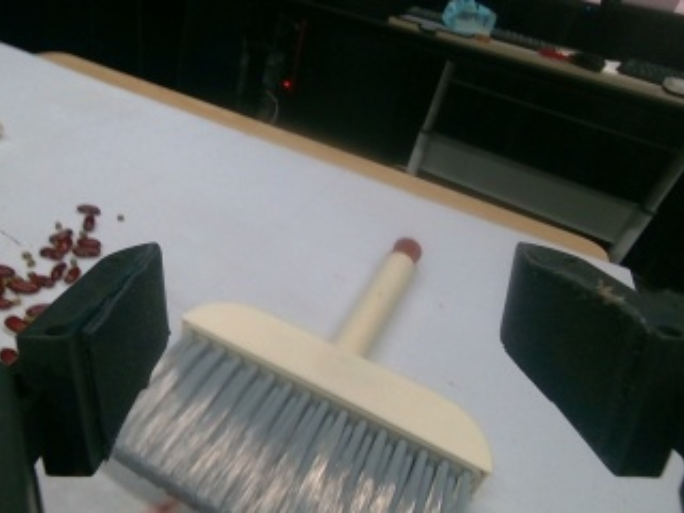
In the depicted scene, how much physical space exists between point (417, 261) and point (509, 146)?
1432mm

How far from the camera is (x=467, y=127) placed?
1679mm

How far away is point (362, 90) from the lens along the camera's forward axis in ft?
6.007

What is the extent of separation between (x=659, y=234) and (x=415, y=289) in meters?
1.621

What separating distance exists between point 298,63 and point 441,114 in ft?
2.177

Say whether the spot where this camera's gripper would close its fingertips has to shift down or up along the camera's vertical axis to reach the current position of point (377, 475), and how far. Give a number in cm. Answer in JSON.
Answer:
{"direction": "down", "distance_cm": 8.6}

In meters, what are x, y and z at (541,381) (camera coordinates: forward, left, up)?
(0.086, -0.035, -0.022)

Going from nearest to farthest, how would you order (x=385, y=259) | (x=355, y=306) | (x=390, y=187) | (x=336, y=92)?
(x=355, y=306)
(x=385, y=259)
(x=390, y=187)
(x=336, y=92)

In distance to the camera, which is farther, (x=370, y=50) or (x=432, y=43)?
(x=370, y=50)

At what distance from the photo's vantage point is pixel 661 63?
144.3 centimetres

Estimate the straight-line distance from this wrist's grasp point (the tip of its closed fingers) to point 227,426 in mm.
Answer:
124

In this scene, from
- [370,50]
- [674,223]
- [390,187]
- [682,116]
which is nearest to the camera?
[390,187]

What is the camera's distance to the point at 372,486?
0.631 feet

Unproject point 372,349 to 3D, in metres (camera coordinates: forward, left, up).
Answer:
(0.281, -0.018, -0.056)

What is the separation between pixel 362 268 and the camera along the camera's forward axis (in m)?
0.350

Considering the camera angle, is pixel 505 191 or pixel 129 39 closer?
pixel 129 39

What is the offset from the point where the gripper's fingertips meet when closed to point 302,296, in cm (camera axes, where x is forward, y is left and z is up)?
(19.3, 2.5, -2.0)

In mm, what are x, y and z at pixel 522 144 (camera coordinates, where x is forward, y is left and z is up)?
(1638, -608, 382)

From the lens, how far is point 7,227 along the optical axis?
0.285 m

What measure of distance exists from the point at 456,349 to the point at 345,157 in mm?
329

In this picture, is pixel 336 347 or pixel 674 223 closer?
pixel 336 347

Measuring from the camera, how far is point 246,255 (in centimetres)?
32.7

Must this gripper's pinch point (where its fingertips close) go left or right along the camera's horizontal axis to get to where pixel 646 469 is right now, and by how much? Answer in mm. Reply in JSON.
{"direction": "right", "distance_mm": 45}

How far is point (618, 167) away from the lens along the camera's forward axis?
157.4cm

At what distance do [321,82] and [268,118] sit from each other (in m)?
0.275

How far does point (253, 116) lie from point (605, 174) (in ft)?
4.337

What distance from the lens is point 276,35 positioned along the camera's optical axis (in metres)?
1.876
